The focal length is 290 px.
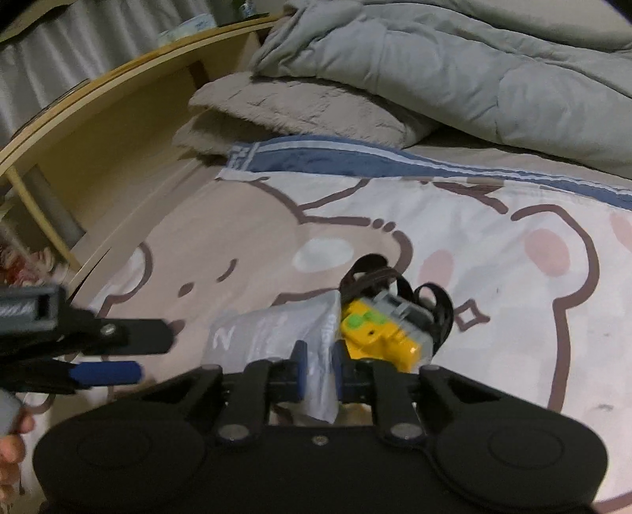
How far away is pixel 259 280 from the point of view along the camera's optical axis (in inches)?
11.61

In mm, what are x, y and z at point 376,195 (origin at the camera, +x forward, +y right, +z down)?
(323, 62, -90)

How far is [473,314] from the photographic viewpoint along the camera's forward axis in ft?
0.68

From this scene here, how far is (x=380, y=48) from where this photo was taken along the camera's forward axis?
0.34 meters

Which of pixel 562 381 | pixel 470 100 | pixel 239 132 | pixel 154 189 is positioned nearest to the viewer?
pixel 562 381

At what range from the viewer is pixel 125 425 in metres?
0.05

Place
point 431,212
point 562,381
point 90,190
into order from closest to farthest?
point 562,381, point 431,212, point 90,190

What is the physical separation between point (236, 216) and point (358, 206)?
162mm

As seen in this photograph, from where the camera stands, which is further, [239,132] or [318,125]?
[239,132]

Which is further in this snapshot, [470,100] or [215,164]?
[215,164]

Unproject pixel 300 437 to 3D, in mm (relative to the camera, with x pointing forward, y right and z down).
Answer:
(56, -5, 34)

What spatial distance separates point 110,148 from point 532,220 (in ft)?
2.98

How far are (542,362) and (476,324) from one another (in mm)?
61

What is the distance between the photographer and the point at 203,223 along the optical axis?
1.237 ft

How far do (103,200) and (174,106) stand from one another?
357 mm

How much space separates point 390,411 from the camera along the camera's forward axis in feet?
0.21

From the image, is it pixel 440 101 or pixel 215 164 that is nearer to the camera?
pixel 440 101

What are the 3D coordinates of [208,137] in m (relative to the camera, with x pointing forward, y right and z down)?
(0.535, -0.238, -0.286)

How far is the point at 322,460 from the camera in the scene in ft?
0.16

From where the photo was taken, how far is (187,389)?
0.236 ft

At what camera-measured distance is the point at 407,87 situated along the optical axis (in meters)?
0.36

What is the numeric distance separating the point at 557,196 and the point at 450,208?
4.66 inches

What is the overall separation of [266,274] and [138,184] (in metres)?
0.60
